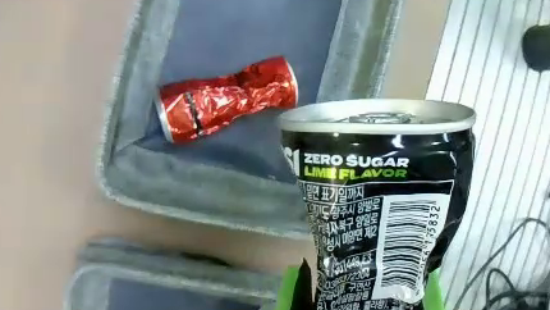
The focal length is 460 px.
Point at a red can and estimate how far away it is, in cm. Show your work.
Position in the image: (196, 108)
Endpoints: (159, 117), (296, 82)
Span in pixels = sqrt((296 - 159)^2 + (117 - 82)^2) = 141 px
True span ≈ 12.4 cm
Distance = focal length * true span / span in pixels = 460 * 12.4 / 141 = 40.5 cm
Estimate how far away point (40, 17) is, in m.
0.365
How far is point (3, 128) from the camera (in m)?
0.370
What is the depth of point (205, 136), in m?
0.425
